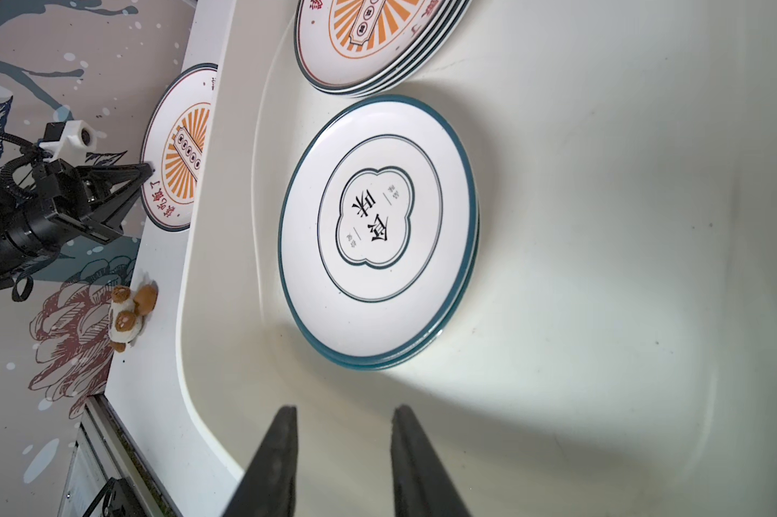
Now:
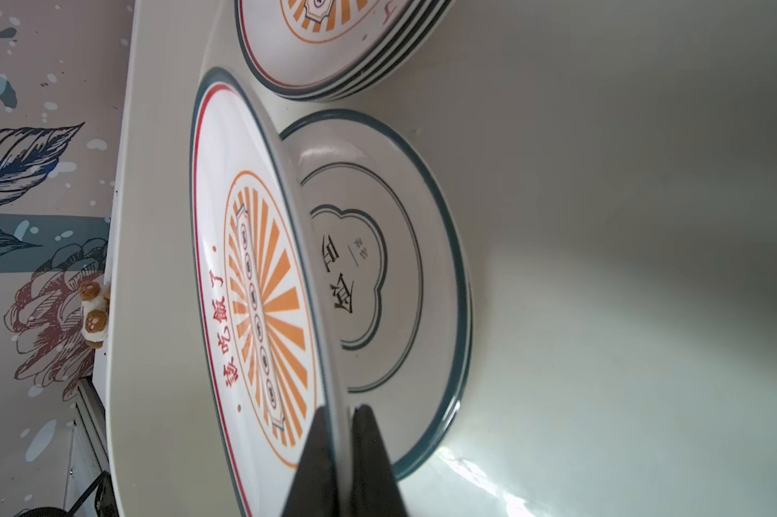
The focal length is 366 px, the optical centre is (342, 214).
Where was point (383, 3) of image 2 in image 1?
[410, 27]
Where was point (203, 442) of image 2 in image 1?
[251, 376]
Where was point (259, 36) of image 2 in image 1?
[312, 57]
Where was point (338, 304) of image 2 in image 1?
[374, 237]
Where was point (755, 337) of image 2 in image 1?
[648, 187]
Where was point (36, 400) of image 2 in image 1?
[43, 415]
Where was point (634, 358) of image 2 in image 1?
[585, 220]
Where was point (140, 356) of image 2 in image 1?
[205, 296]
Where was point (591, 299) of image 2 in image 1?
[556, 191]
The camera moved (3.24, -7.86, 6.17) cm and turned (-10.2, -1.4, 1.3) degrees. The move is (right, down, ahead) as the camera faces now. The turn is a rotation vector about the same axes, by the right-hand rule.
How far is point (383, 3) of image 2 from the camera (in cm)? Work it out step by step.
Same point in image 1: (410, 27)
Lens distortion: small, but non-square pixels can throw off triangulation
Estimated depth: about 17.7 cm
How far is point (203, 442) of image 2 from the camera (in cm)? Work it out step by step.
Same point in image 1: (251, 376)
Lens distortion: small, but non-square pixels can throw off triangulation
Estimated depth: about 25.5 cm
